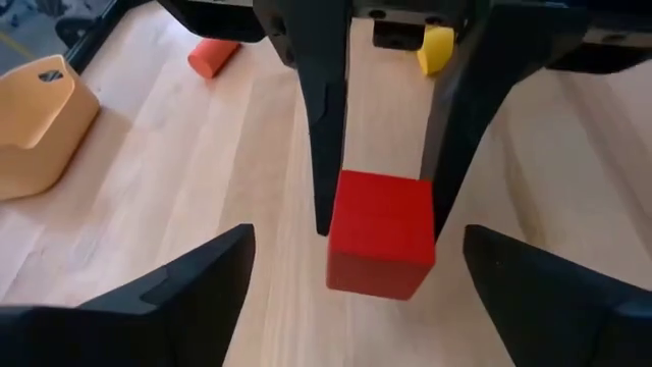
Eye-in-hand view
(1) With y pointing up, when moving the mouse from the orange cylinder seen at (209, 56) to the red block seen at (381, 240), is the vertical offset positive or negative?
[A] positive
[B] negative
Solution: [B]
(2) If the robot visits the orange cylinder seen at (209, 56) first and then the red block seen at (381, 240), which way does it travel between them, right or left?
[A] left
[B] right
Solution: [B]
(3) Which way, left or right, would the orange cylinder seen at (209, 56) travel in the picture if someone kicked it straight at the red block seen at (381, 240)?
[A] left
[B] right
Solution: [B]
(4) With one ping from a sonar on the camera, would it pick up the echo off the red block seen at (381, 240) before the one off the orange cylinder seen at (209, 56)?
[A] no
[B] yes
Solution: [B]
